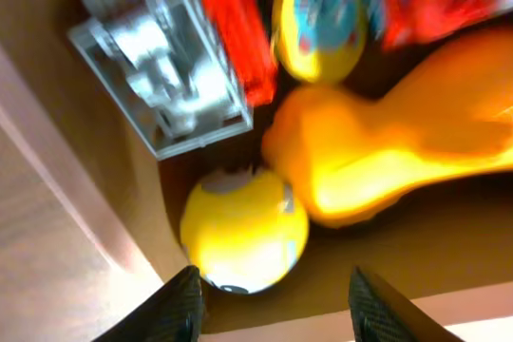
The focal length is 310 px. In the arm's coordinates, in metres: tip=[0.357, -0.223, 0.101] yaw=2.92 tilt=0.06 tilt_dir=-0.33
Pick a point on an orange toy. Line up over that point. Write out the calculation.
Orange toy: at (479, 115)
Going straight down, the gripper lands at: (281, 213)
Gap right in the image ≈ 0.073 m
Gap up in the image ≈ 0.042 m
Image right, in the arm's axes = (cos(yaw), sin(yaw)) = (cos(2.92), sin(2.92)) = (-0.976, 0.220)
Image up, in the arm's axes = (-sin(yaw), cos(yaw)) = (-0.220, -0.976)
Move = gap right × image right + gap up × image up = 0.073 × (-0.976, 0.220) + 0.042 × (-0.220, -0.976) = (-0.080, -0.025) m
New position = tip + move = (0.357, -0.223) + (-0.080, -0.025) = (0.277, -0.248) m
Length of the move = √((-0.080)² + (-0.025)²) = 0.084 m
Lined up before moving (within 0.02 m)? 0.084 ≥ 0.02, so no
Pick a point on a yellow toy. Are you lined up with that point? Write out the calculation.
Yellow toy: at (244, 224)
Going straight down, the gripper lands at: (281, 213)
Gap right in the image ≈ -0.014 m
Gap up in the image ≈ -0.004 m
Image right, in the arm's axes = (cos(yaw), sin(yaw)) = (cos(2.92), sin(2.92)) = (-0.976, 0.220)
Image up, in the arm's axes = (-sin(yaw), cos(yaw)) = (-0.220, -0.976)
Move = gap right × image right + gap up × image up = -0.014 × (-0.976, 0.220) + (-0.004) × (-0.220, -0.976) = (0.015, 0.001) m
New position = tip + move = (0.357, -0.223) + (0.015, 0.001) = (0.372, -0.222) m
Length of the move = √(0.015² + 0.001²) = 0.015 m
Lined up (within 0.02 m)? 0.015 < 0.02, so yes
